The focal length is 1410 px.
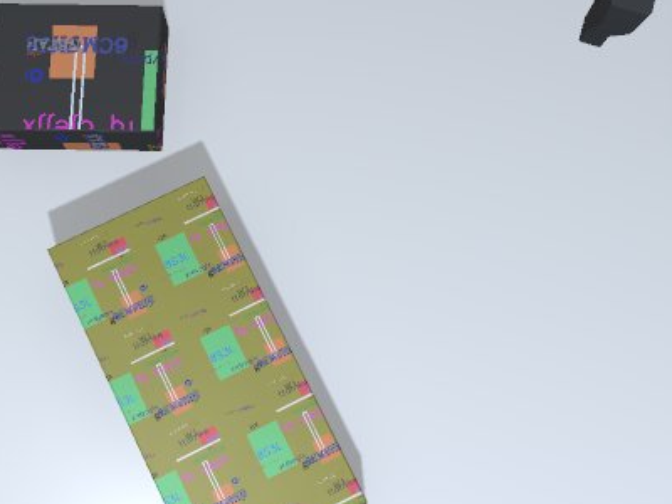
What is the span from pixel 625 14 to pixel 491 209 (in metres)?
0.20

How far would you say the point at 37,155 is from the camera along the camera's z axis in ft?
2.40

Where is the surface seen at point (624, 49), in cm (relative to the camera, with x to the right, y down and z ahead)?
(15.3, -10.7, 74.3)

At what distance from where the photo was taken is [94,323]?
66.8 cm

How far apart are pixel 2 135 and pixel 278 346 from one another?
0.18 m

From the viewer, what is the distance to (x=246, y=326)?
666 millimetres

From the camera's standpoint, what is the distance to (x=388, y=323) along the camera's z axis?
70.3 centimetres

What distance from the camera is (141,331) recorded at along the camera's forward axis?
666 millimetres

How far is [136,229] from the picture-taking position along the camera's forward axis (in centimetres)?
68.0

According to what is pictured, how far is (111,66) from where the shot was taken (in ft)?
2.34

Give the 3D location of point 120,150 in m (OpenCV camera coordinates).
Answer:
(-0.112, -0.053, 0.729)

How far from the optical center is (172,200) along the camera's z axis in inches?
26.93
